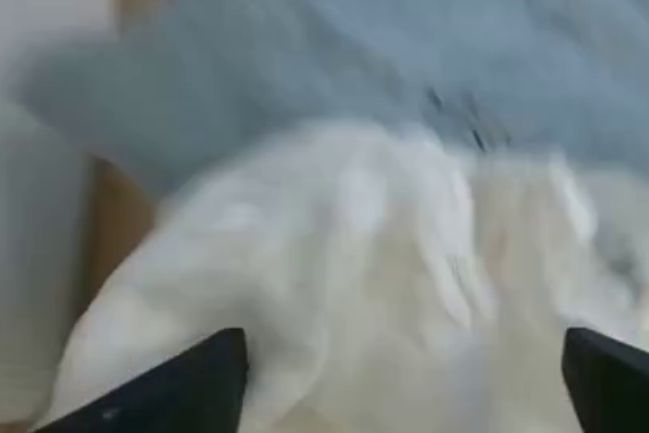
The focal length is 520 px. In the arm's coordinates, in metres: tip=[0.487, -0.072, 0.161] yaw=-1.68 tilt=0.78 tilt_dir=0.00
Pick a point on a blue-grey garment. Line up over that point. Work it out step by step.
Blue-grey garment: pixel (576, 67)
Going straight down, the gripper lands at: (419, 376)
Gap right in the picture ≈ 0.074 m
Gap up in the picture ≈ 0.143 m
Picture right, in the arm's axes = (cos(yaw), sin(yaw)) = (cos(-1.68), sin(-1.68)) = (-0.109, -0.994)
Picture up, in the arm's axes = (-sin(yaw), cos(yaw)) = (0.994, -0.109)
Move = gap right × picture right + gap up × picture up = 0.074 × (-0.109, -0.994) + 0.143 × (0.994, -0.109) = (0.134, -0.089) m
New position = tip + move = (0.487, -0.072) + (0.134, -0.089) = (0.621, -0.161) m
Length of the move = √(0.134² + (-0.089)²) = 0.161 m
Lined up to begin with (within 0.02 m)? 0.161 ≥ 0.02, so no
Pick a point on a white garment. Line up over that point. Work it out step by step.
White garment: pixel (405, 259)
Going straight down, the gripper lands at: (419, 376)
Gap right in the picture ≈ -0.003 m
Gap up in the picture ≈ 0.030 m
Picture right, in the arm's axes = (cos(yaw), sin(yaw)) = (cos(-1.68), sin(-1.68)) = (-0.109, -0.994)
Picture up, in the arm's axes = (-sin(yaw), cos(yaw)) = (0.994, -0.109)
Move = gap right × picture right + gap up × picture up = -0.003 × (-0.109, -0.994) + 0.030 × (0.994, -0.109) = (0.030, 0.000) m
New position = tip + move = (0.487, -0.072) + (0.030, 0.000) = (0.517, -0.072) m
Length of the move = √(0.030² + 0.000²) = 0.030 m
Lined up to begin with (within 0.02 m)? 0.030 ≥ 0.02, so no
